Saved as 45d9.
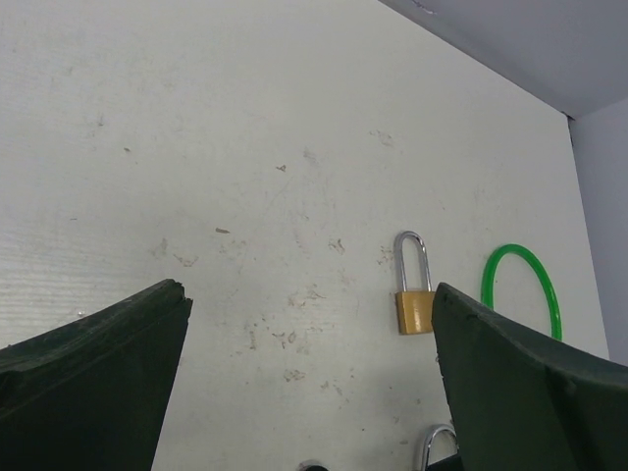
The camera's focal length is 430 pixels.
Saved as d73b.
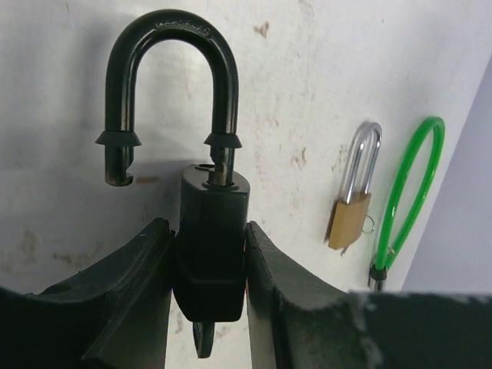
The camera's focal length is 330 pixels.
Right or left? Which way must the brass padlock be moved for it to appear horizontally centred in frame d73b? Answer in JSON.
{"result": "left"}

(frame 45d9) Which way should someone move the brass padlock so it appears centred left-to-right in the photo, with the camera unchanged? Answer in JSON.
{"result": "left"}

